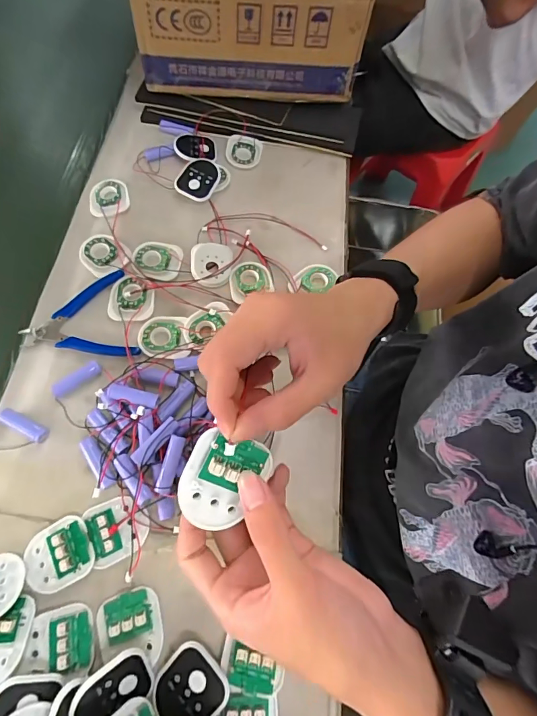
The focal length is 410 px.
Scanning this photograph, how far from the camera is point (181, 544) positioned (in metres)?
0.26

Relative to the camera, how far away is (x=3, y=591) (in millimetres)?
336

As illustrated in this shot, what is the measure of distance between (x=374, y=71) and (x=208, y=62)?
560 millimetres

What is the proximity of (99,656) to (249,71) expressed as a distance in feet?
2.06

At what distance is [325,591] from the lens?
0.23 metres

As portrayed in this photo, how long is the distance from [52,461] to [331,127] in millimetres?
532

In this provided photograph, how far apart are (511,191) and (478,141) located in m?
0.73

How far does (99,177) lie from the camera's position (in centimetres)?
49.8

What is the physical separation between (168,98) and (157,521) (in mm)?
523

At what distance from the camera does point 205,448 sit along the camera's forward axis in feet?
0.80

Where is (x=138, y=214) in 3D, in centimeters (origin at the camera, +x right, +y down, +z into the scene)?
(-16.5, -18.4, 49.1)

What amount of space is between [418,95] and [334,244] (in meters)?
0.63

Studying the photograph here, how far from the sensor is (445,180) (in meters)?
1.01

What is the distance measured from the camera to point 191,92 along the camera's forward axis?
1.675 ft

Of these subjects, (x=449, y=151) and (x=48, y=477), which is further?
(x=449, y=151)

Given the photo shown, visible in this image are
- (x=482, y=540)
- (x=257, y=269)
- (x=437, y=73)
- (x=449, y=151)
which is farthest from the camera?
(x=449, y=151)

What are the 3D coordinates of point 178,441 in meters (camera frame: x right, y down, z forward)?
(-0.083, 0.073, 0.376)

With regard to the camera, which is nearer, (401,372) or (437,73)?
(401,372)

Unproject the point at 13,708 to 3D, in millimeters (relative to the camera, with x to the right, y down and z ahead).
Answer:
(-181, 243, 307)

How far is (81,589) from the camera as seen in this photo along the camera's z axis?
0.36 m

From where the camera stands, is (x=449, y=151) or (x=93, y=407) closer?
(x=93, y=407)

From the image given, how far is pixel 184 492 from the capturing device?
24.3 centimetres

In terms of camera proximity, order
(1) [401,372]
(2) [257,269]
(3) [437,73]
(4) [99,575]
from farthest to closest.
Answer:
(3) [437,73]
(1) [401,372]
(2) [257,269]
(4) [99,575]
